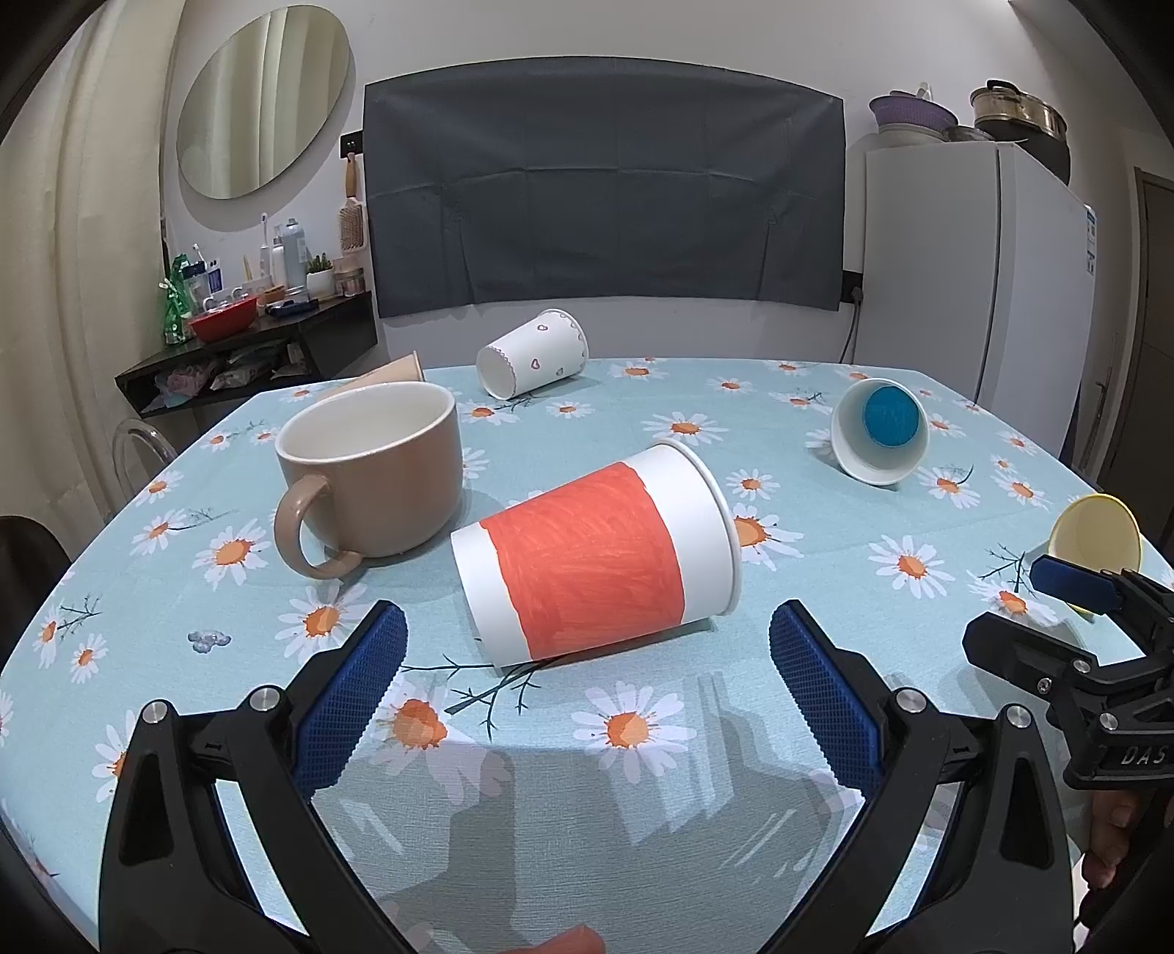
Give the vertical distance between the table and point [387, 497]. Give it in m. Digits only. 0.044
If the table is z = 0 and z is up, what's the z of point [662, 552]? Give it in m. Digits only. 0.052
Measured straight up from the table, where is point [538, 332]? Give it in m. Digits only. 0.057
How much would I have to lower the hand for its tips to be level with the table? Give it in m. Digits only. 0.049
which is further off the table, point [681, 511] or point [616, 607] point [681, 511]
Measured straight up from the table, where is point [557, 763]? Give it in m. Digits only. 0.000
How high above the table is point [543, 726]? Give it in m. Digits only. 0.000
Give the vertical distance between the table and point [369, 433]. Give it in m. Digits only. 0.044
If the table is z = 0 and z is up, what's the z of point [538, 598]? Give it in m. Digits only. 0.043
